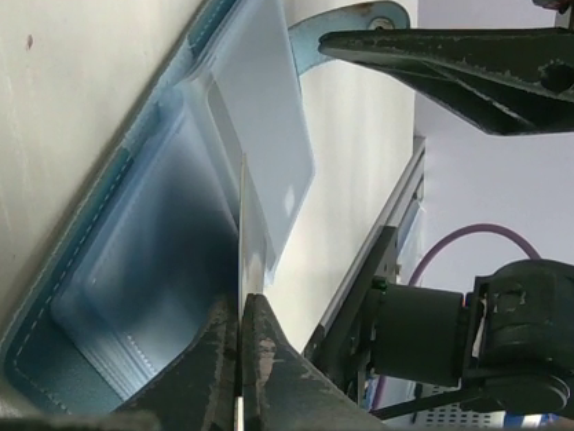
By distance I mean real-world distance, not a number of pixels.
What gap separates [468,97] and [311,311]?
141 millimetres

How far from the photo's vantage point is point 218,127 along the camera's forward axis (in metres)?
0.168

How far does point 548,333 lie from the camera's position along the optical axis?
0.328m

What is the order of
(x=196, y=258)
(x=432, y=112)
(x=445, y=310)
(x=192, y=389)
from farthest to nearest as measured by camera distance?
(x=432, y=112) → (x=445, y=310) → (x=196, y=258) → (x=192, y=389)

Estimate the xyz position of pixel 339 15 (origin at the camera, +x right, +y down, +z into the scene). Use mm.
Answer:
(20, -78, 238)

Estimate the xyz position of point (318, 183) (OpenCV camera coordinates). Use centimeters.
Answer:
(1.5, -1.6, 30.0)

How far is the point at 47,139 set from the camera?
0.388ft

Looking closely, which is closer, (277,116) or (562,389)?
(277,116)

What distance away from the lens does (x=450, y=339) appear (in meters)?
0.365

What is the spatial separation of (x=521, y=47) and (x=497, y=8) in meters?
0.448

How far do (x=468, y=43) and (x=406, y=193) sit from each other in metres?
0.387

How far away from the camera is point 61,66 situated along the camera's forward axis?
4.73 inches

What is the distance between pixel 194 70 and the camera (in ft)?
0.517

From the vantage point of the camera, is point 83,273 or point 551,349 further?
point 551,349

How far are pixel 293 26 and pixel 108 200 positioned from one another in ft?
0.436

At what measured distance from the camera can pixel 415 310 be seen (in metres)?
0.378

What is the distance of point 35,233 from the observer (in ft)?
0.383

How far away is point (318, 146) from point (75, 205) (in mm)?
181

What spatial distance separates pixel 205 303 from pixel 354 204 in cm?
22.2

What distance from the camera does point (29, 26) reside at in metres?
0.111

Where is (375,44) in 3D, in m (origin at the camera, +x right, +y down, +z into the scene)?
(0.029, -0.057, 0.202)

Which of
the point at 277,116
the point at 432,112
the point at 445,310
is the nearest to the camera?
the point at 277,116

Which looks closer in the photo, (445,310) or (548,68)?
(548,68)
